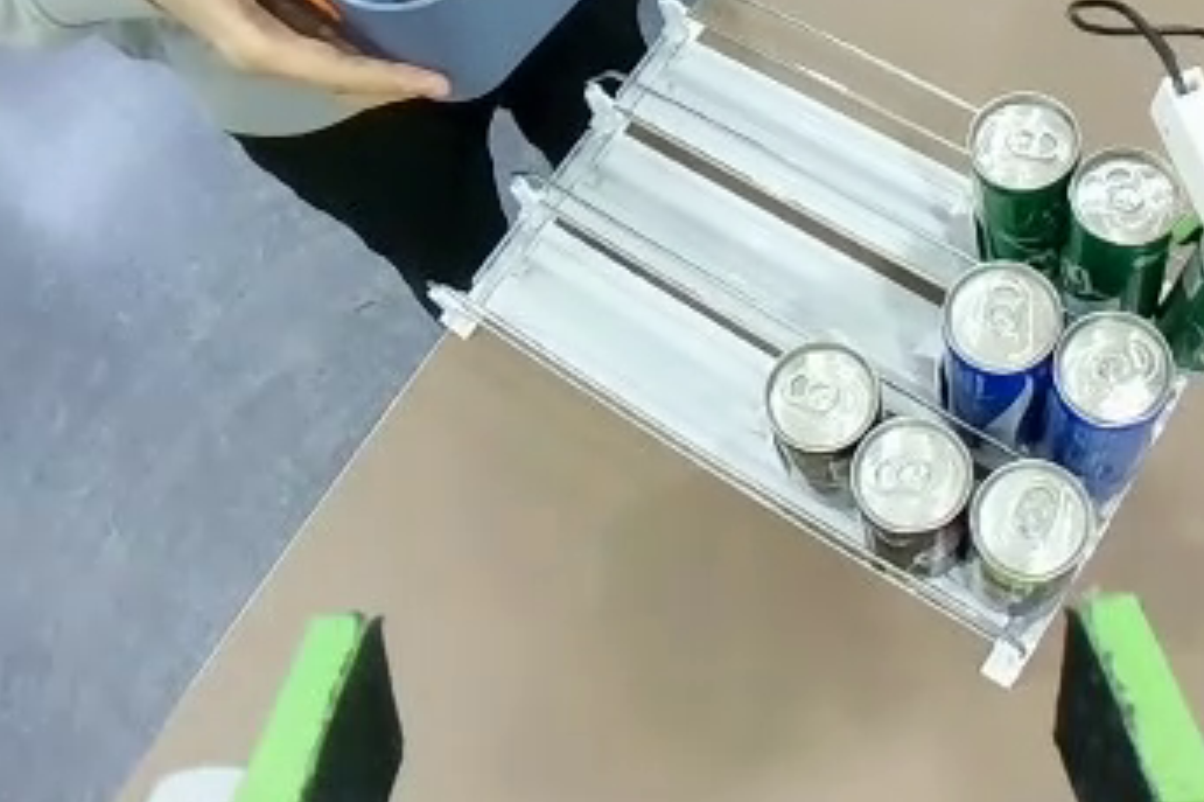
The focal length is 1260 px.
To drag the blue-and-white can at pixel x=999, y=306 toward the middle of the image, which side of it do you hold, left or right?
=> Left
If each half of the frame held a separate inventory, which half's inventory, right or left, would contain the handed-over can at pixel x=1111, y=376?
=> Right
